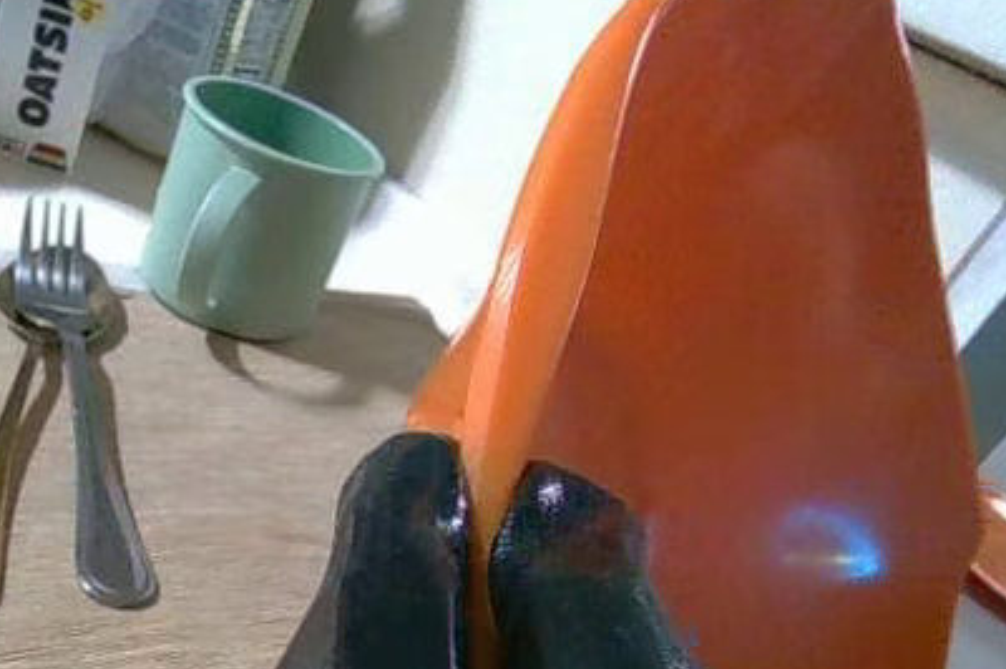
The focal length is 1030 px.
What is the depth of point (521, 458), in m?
0.088
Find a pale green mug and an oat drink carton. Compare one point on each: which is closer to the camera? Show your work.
Pale green mug: at (255, 207), depth ~ 38.0 cm
Oat drink carton: at (54, 18), depth ~ 43.5 cm
Compare the depths: 38.0 < 43.5
Closer to the camera: pale green mug
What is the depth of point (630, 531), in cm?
8.2
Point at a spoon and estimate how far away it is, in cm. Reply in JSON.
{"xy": [3, 458], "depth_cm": 29.9}
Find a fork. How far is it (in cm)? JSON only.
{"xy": [79, 408], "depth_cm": 33.2}
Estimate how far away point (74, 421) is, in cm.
32.6
